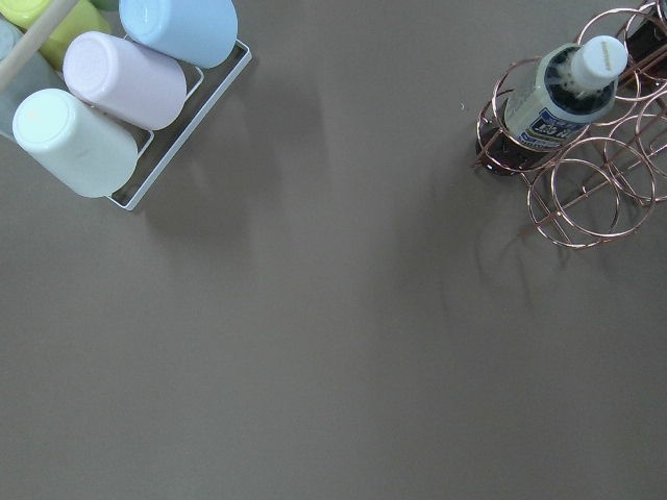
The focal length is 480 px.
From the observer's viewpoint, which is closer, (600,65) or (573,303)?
(600,65)

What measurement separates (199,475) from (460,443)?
268 mm

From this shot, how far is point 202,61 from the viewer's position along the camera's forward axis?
46.6cm

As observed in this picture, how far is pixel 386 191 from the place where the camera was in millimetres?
527

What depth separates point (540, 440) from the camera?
486 mm

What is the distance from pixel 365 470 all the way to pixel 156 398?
0.750ft

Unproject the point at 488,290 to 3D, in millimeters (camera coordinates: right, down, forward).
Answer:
(162, 39, 508)

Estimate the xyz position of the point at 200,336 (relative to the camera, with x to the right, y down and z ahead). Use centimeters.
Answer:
(-14.2, 9.0, 51.6)

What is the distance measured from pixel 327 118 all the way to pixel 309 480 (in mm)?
385

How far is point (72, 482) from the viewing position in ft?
1.646

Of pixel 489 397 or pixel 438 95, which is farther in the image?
pixel 438 95

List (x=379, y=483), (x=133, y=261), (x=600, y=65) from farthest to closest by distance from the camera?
(x=133, y=261)
(x=379, y=483)
(x=600, y=65)

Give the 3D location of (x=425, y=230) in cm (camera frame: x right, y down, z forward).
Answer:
(9.8, -2.4, 52.0)

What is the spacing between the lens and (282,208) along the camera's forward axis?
530 mm

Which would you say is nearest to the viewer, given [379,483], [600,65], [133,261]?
[600,65]

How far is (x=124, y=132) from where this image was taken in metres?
0.449

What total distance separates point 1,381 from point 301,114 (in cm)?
43.7

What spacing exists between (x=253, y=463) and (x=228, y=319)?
0.489 ft

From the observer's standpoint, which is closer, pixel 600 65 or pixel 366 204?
pixel 600 65

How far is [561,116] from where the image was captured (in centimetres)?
36.3

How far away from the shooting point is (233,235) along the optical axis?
52.9cm

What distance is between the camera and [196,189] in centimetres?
53.8

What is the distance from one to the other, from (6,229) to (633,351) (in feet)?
2.250
